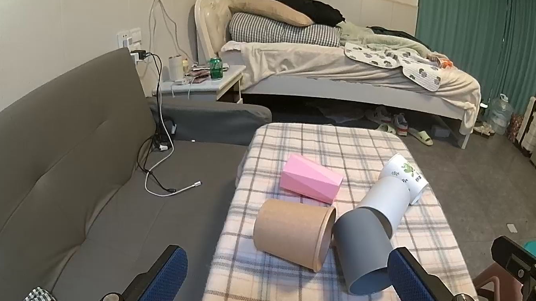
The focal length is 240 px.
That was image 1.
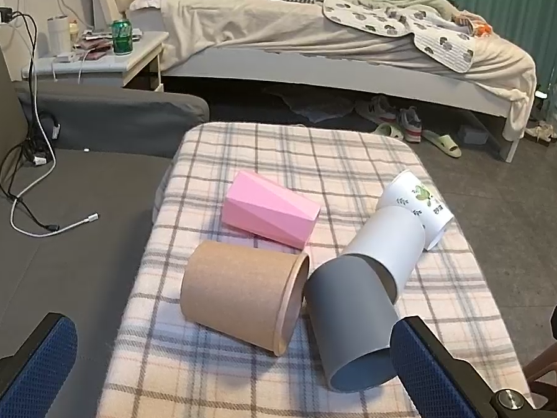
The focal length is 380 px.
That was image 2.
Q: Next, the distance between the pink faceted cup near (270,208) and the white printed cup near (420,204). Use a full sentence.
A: The direct distance between the pink faceted cup near (270,208) and the white printed cup near (420,204) works out to 0.176 m.
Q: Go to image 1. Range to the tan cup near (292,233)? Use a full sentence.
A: The tan cup near (292,233) appears at a camera distance of 0.280 m.
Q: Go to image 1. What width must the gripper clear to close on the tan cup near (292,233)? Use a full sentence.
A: From the image, the width of the tan cup near (292,233) is estimated at 0.074 m.
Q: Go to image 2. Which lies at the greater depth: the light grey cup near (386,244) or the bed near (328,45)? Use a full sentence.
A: From the camera's viewpoint, the farther of the light grey cup near (386,244) and the bed near (328,45) is the bed.
